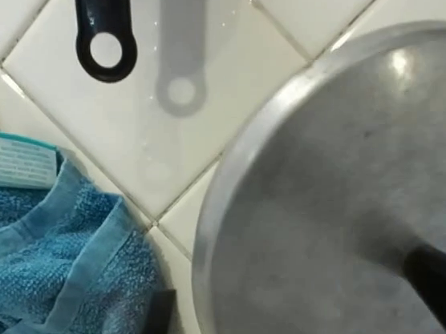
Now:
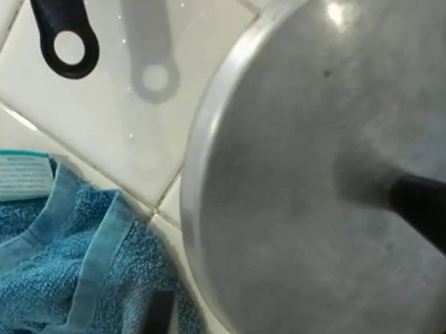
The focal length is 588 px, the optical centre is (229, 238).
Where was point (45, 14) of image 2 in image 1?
[87, 12]
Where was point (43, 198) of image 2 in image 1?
[42, 190]
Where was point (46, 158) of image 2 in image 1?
[53, 150]
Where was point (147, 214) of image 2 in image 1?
[146, 225]
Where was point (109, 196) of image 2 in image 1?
[111, 201]
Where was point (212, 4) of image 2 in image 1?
[254, 30]
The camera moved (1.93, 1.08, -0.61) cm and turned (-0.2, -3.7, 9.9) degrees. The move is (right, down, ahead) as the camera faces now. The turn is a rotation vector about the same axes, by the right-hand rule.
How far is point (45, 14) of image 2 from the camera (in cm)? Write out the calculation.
Match in image 1: (87, 12)
Lens distortion: small
Corrected for the turn = (87, 12) rotated by (0.2, 3.7, -9.9) degrees = (90, 37)
Disparity in x = 90 − 45 = 45 px
Pixels from centre = 90 − 229 = -139 px
Depth = (focal length × move right − pixels from centre × move ahead) / disparity = (588 × 1.93 − (-139) × (-0.61)) / 45 = (1134.84 − 84.79) / 45 = 1050.05 / 45 = 23.3 cm
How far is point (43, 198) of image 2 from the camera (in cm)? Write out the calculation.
Match in image 1: (42, 190)
Lens distortion: small
Corrected for the turn = (42, 190) rotated by (0.2, 3.7, -9.9) degrees = (77, 218)
Disparity in x = 77 − 43 = 34 px
Pixels from centre = 77 − 229 = -152 px
Depth = (focal length × move right − pixels from centre × move ahead) / disparity = (588 × 1.93 − (-152) × (-0.61)) / 34 = (1134.84 − 92.72) / 34 = 1042.12 / 34 = 30.7 cm
